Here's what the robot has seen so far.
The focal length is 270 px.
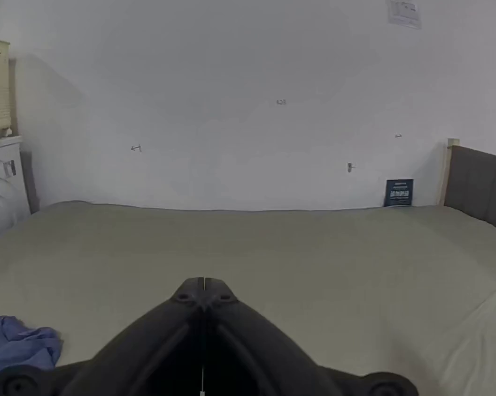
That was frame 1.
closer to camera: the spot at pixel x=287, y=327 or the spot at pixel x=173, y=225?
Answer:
spot at pixel x=287, y=327
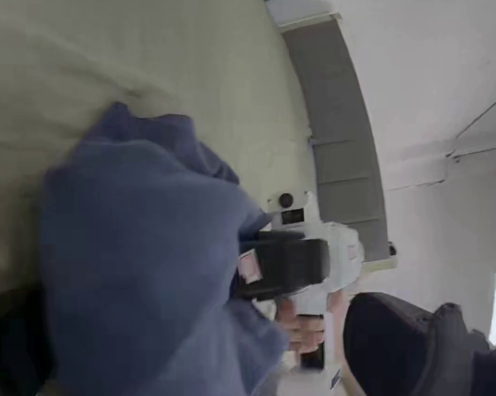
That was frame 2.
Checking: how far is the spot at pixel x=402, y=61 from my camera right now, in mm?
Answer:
1598
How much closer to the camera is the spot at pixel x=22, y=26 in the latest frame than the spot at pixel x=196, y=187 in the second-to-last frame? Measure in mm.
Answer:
1114
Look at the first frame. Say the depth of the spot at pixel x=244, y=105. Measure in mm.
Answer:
1074
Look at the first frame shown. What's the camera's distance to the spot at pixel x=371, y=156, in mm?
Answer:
1188
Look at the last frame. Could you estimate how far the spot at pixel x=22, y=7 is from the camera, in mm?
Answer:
51
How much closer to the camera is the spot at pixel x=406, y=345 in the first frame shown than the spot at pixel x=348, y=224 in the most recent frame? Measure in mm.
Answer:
565
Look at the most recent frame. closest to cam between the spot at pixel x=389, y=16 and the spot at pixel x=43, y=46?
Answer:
spot at pixel x=43, y=46
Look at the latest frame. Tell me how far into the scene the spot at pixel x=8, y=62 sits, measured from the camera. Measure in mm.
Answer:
51
